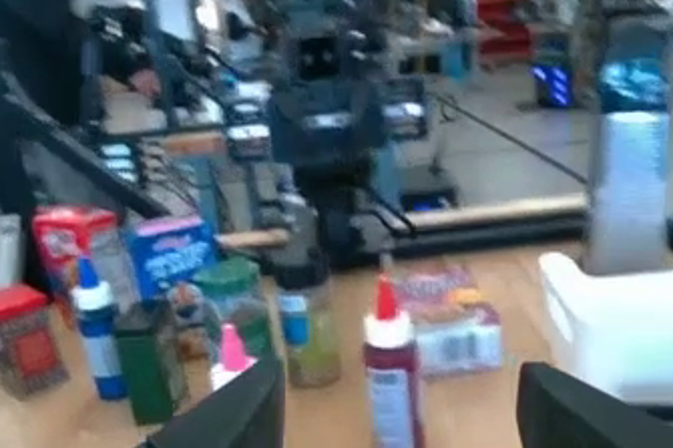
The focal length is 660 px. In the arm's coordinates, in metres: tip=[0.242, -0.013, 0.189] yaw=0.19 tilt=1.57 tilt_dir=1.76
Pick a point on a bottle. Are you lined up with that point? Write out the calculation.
Bottle: pixel (392, 360)
Spot straight below the gripper: below the image
Gap right in the image ≈ 0.000 m
Gap up in the image ≈ 0.260 m
Image right, in the arm's axes = (cos(yaw), sin(yaw)) = (cos(0.19), sin(0.19)) = (0.982, 0.189)
Image up, in the arm's axes = (-sin(yaw), cos(yaw)) = (-0.189, 0.982)
Move = gap right * image right + gap up * image up = 0.000 * (0.982, 0.189) + 0.260 * (-0.189, 0.982) = (-0.049, 0.255) m
Target = tip + move = (0.242, -0.013) + (-0.049, 0.255) = (0.193, 0.242) m
Length of the move = sqrt((-0.049)^2 + 0.255^2) = 0.260 m
Lined up (within 0.02 m)? 0.260 >= 0.02, so no
